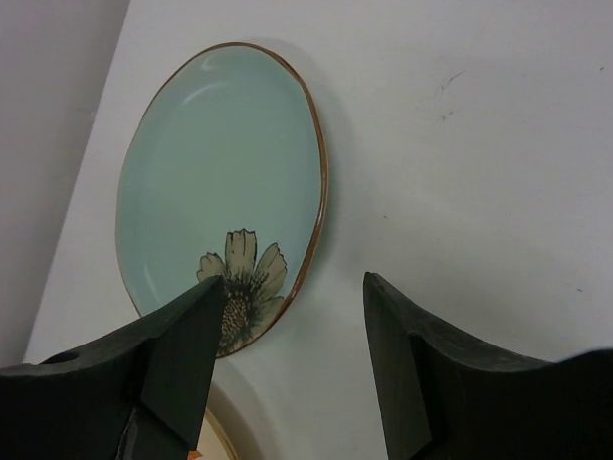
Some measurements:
Q1. Please tell me the depth of the spot at pixel (52,160) as seen from the camera. Report lengths in cm.
A1. 42.9 centimetres

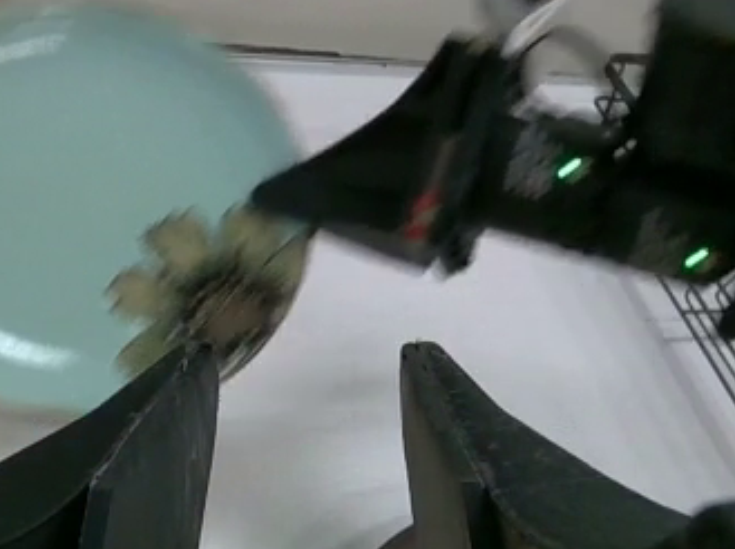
Q2. Please tell me the depth of the spot at pixel (423,447) as seen from the camera. Report lengths in cm.
A2. 11.2 centimetres

